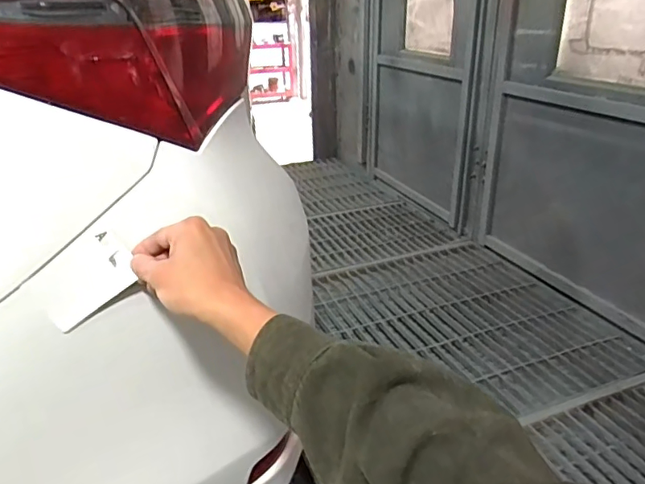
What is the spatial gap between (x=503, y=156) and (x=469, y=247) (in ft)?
1.317

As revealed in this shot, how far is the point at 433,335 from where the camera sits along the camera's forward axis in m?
1.669

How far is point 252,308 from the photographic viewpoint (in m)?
0.396

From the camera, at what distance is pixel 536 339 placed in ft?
5.293

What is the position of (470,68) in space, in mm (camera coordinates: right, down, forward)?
(554, -650, 1964)

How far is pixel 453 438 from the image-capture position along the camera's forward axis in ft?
0.979

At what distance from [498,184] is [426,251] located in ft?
1.257

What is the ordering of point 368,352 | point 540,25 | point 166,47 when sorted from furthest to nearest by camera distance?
point 540,25, point 166,47, point 368,352

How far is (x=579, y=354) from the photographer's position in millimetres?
1526

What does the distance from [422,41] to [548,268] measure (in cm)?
111.3

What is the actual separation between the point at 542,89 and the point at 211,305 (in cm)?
162.7

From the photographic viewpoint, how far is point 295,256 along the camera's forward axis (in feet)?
2.392

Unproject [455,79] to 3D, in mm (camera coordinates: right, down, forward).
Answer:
(522, -639, 2055)

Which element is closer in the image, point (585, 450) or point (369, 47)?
point (585, 450)

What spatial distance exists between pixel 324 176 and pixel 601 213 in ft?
5.228

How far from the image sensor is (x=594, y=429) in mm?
1270

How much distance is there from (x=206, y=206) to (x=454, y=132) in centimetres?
180.8

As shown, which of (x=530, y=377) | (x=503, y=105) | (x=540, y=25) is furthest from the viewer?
(x=503, y=105)

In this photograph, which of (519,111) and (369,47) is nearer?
(519,111)

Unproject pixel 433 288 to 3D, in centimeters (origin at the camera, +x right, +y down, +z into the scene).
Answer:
(40.5, 16.8, 190.5)

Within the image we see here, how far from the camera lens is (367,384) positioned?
0.320 meters

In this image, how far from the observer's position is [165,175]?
0.496 meters

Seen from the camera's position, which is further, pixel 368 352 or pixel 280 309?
pixel 280 309
